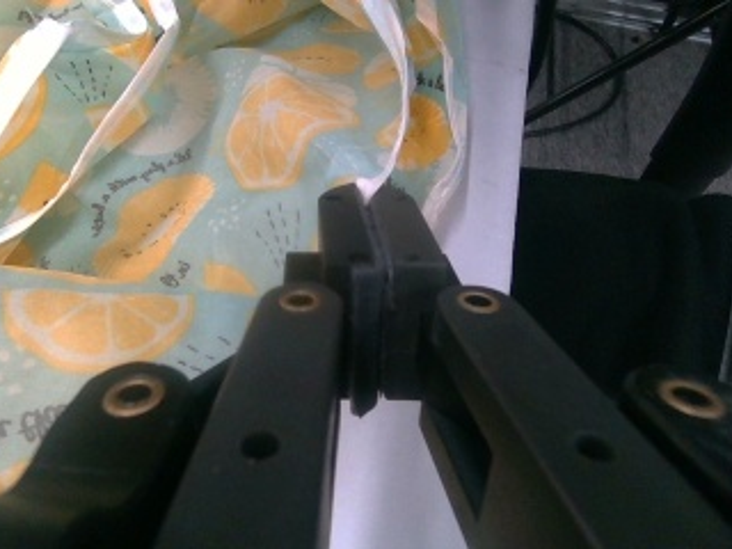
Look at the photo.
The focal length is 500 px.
Seen from the camera, which is farther off, the surface at (291, 300) or the surface at (470, 131)? Answer in a sentence.

From the camera's viewpoint, the farther of the surface at (291, 300) and the surface at (470, 131) is the surface at (470, 131).

closest to cam between the surface at (460, 271) and the surface at (460, 305)? Answer in a sentence.

Looking at the surface at (460, 271) and the surface at (460, 305), what sits nearer the lens is the surface at (460, 305).

camera to the surface at (659, 403) distance pls
Answer in mm. Answer in a sentence.

From the lens, the surface at (659, 403) is about 64 millimetres away.

How much distance separates the camera from the surface at (531, 399)? Answer in mm. Answer in a sentence.

Along the camera's viewing axis, the surface at (531, 399) is 63 millimetres out.

